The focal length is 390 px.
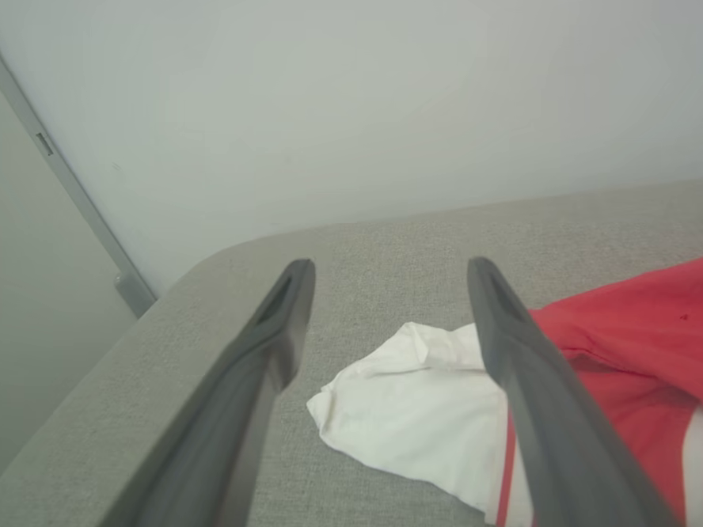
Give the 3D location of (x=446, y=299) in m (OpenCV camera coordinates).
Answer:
(0.070, 0.027, 0.286)

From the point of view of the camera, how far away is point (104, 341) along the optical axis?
2.577ft

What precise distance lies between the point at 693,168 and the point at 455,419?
53.6 centimetres

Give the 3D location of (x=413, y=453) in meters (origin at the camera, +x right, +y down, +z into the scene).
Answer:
(0.031, 0.097, 0.199)

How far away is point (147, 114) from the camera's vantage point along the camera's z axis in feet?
2.068

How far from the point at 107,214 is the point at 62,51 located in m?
0.288

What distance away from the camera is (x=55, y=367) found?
2.299ft

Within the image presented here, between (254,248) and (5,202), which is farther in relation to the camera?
(5,202)

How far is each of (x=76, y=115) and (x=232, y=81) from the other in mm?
291

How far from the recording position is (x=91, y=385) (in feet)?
1.183

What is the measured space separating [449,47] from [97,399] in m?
0.515

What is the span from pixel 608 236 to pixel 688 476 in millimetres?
198

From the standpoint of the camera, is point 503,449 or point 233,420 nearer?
point 233,420

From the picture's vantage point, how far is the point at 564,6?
15.97 inches

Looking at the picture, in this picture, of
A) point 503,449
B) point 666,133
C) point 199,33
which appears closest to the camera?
point 503,449

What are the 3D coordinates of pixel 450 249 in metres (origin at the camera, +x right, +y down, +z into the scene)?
(0.089, -0.012, 0.343)

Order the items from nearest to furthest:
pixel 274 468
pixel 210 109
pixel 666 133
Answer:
pixel 274 468
pixel 666 133
pixel 210 109

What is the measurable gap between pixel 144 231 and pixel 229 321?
0.526 m

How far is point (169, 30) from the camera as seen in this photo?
543mm

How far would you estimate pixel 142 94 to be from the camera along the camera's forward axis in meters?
0.611

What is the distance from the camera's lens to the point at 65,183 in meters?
0.717

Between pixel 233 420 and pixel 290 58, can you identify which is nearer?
pixel 233 420

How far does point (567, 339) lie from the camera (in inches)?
7.11
